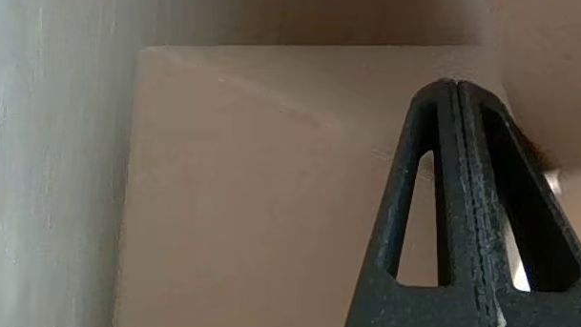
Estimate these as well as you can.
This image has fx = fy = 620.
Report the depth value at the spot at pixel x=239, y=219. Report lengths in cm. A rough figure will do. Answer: 20 cm
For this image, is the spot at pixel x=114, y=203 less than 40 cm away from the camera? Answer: yep
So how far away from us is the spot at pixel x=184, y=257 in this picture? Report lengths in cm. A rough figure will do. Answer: 22 cm
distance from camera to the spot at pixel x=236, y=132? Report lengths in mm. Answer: 197 mm
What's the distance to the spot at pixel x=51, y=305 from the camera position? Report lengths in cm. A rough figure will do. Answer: 26 cm
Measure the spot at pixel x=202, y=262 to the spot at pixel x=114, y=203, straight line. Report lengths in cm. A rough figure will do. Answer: 7 cm
